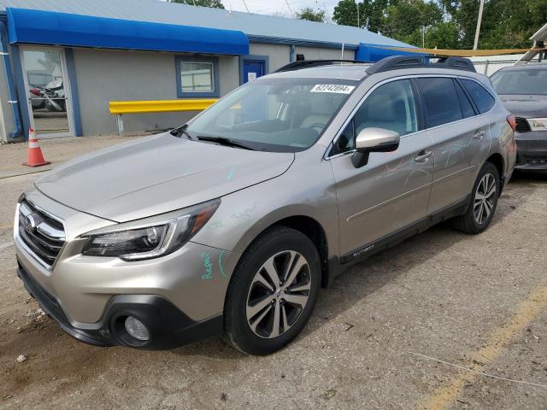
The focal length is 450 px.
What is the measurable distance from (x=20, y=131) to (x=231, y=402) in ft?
36.8

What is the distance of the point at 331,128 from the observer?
9.95 ft

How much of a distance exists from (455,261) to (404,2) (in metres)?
69.1

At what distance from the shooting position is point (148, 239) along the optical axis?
2.19 m

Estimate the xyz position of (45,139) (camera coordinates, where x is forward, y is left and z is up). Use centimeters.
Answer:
(1161, 592, 170)

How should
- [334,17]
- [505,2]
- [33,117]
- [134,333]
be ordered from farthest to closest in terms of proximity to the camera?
[334,17] → [505,2] → [33,117] → [134,333]

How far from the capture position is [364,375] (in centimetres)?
255

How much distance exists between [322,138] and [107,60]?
11214 millimetres

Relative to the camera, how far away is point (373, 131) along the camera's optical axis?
294 centimetres

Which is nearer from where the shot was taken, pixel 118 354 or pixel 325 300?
pixel 118 354

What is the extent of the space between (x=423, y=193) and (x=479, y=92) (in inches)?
69.0

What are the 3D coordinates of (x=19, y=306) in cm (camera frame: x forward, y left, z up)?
(330, 188, -75)

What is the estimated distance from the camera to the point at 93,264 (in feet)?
7.14

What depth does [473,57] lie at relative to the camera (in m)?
23.0

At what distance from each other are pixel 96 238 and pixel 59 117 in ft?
36.7

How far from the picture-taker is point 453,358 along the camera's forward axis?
8.88ft

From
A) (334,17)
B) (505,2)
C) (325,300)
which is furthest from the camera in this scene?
(334,17)

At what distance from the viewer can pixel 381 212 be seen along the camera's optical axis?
329cm

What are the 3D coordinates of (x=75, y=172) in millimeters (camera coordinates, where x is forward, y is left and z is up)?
(2920, 1294, 215)

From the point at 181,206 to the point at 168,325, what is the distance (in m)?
0.59

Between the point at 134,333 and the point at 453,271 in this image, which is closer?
the point at 134,333

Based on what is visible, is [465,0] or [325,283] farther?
[465,0]

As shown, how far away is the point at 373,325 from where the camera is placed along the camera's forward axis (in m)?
3.05
